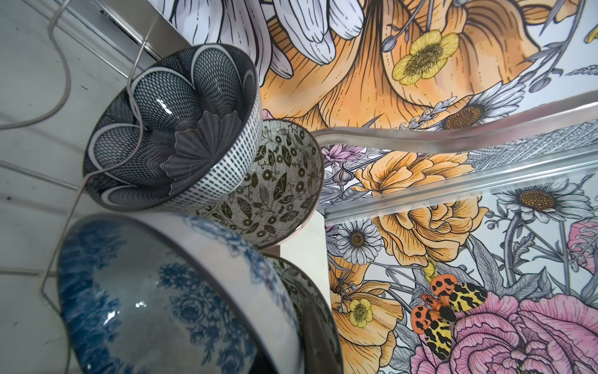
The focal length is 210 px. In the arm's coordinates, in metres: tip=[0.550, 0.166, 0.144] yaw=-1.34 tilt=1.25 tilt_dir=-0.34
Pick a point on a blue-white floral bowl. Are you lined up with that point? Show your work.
Blue-white floral bowl: pixel (155, 298)
Spot straight below the gripper: (198, 316)
Offset right in the picture: about -0.020 m
Offset up in the picture: about 0.009 m
Picture right, in the arm's axes = (cos(yaw), sin(yaw)) = (cos(-1.34), sin(-1.34)) = (0.229, -0.973)
Picture up, in the arm's axes = (-sin(yaw), cos(yaw)) = (0.973, 0.229)
Move = offset right * picture right + offset up * picture up = -0.020 * (0.229, -0.973) + 0.009 * (0.973, 0.229) = (0.004, 0.022) m
Target = tip + move = (0.550, 0.166) + (0.004, 0.022) = (0.554, 0.188) m
Length of the move = sqrt(0.004^2 + 0.022^2) = 0.022 m
Lined up (within 0.02 m)? 0.022 >= 0.02, so no
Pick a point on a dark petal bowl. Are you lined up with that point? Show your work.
Dark petal bowl: pixel (174, 129)
Spot straight below the gripper: (198, 316)
Offset right in the picture: about -0.031 m
Offset up in the picture: about 0.122 m
Picture right, in the arm's axes = (cos(yaw), sin(yaw)) = (cos(-1.34), sin(-1.34)) = (0.229, -0.973)
Picture up, in the arm's axes = (-sin(yaw), cos(yaw)) = (0.973, 0.229)
Move = offset right * picture right + offset up * picture up = -0.031 * (0.229, -0.973) + 0.122 * (0.973, 0.229) = (0.112, 0.058) m
Target = tip + move = (0.550, 0.166) + (0.112, 0.058) = (0.662, 0.224) m
Length of the move = sqrt(0.112^2 + 0.058^2) = 0.126 m
Lined up (within 0.02 m)? 0.126 >= 0.02, so no
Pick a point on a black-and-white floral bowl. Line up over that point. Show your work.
Black-and-white floral bowl: pixel (278, 188)
Spot straight below the gripper: (198, 316)
Offset right in the picture: about 0.069 m
Offset up in the picture: about 0.111 m
Picture right, in the arm's axes = (cos(yaw), sin(yaw)) = (cos(-1.34), sin(-1.34)) = (0.229, -0.973)
Picture up, in the arm's axes = (-sin(yaw), cos(yaw)) = (0.973, 0.229)
Move = offset right * picture right + offset up * picture up = 0.069 * (0.229, -0.973) + 0.111 * (0.973, 0.229) = (0.124, -0.042) m
Target = tip + move = (0.550, 0.166) + (0.124, -0.042) = (0.674, 0.124) m
Length of the move = sqrt(0.124^2 + (-0.042)^2) = 0.131 m
Lined up before moving (within 0.02 m)? 0.131 >= 0.02, so no
